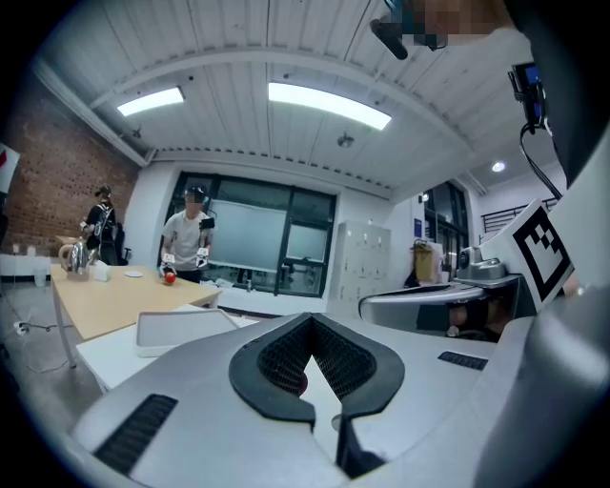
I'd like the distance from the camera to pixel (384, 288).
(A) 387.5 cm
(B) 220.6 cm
B
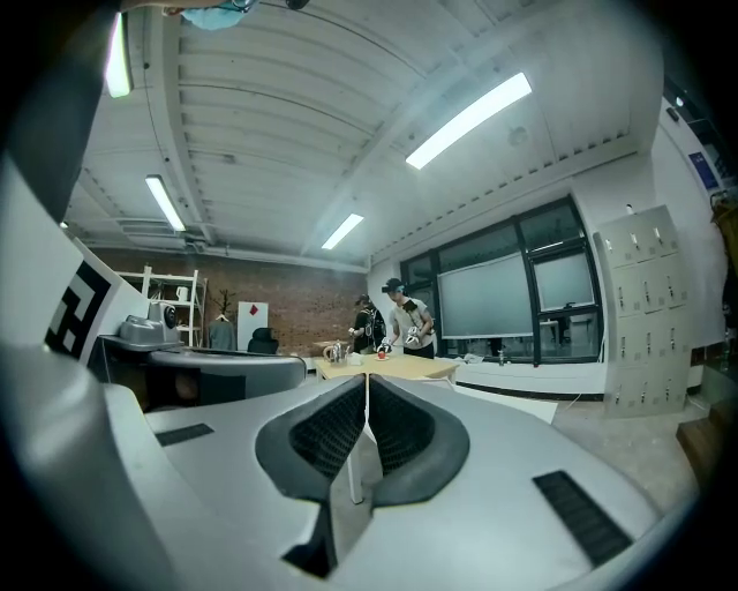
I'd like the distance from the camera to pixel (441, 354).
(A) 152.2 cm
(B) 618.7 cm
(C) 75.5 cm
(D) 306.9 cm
D
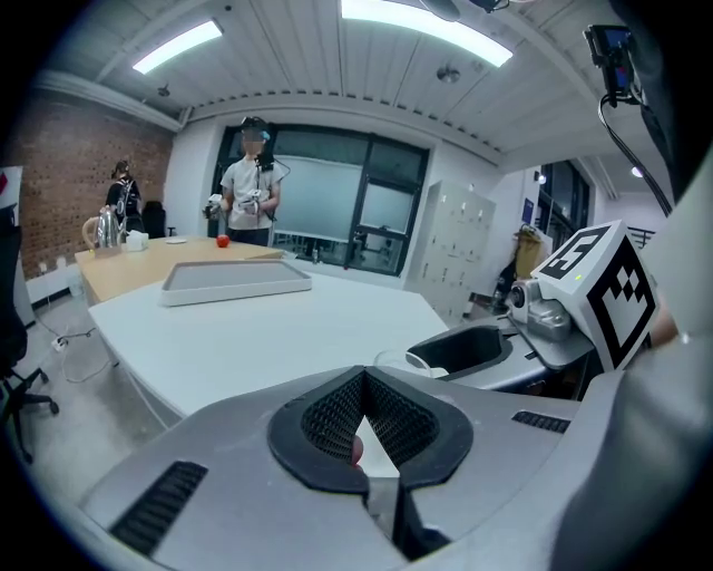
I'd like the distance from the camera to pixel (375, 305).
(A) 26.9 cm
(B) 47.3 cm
B
